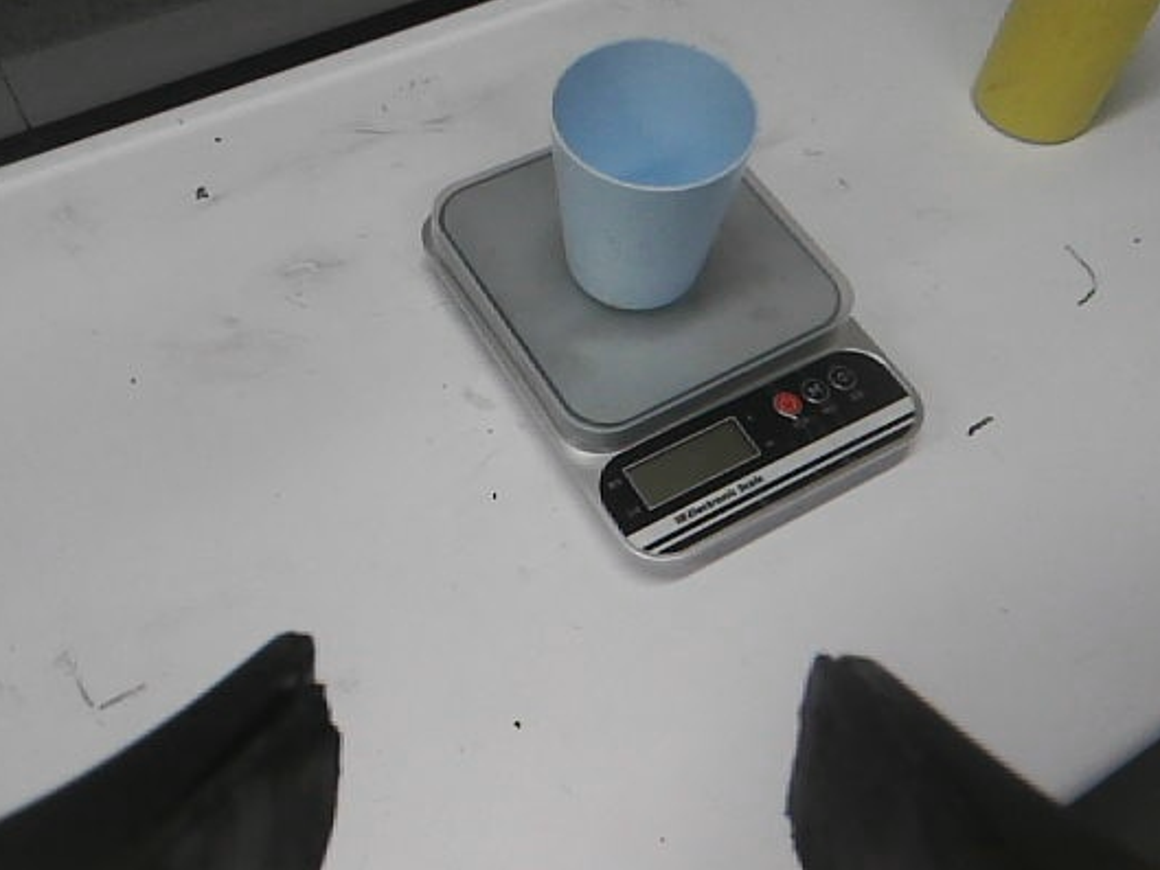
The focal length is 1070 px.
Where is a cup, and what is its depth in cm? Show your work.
Position in the image: (654, 115)
Edge pixels: (555, 174), (740, 174)
Size in the image = 740 − 555 = 185 px
Actual size ≈ 6.6 cm
Depth = focal length × actual size / size in the image = 1070 × 6.6 / 185 = 38.2 cm
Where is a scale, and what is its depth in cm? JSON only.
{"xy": [707, 417], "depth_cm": 44.1}
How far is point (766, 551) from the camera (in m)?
0.435
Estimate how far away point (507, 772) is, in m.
0.384
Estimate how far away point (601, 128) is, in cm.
41.1
